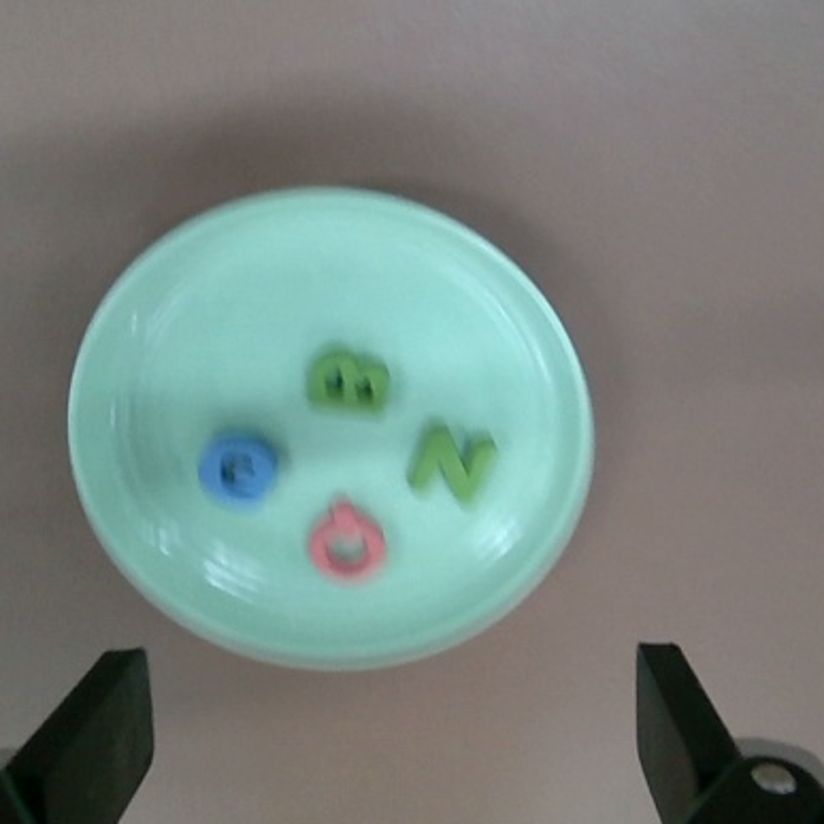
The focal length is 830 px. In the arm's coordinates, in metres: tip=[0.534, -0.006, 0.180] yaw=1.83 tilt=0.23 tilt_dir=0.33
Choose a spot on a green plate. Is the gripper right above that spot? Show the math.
Green plate: pixel (331, 424)
Spot straight below the gripper: (407, 360)
Offset right in the image ~ -0.032 m
Offset up in the image ~ -0.028 m
Image right, in the arm's axes = (cos(yaw), sin(yaw)) = (cos(1.83), sin(1.83)) = (-0.256, 0.967)
Image up, in the arm's axes = (-sin(yaw), cos(yaw)) = (-0.967, -0.256)
Move = offset right * image right + offset up * image up = -0.032 * (-0.256, 0.967) + (-0.028) * (-0.967, -0.256) = (0.035, -0.024) m
New position = tip + move = (0.534, -0.006) + (0.035, -0.024) = (0.569, -0.030) m
Distance to move = sqrt(0.035**2 + (-0.024)**2) = 0.042 m
Lined up (within 0.02 m)? 0.042 >= 0.02, so no
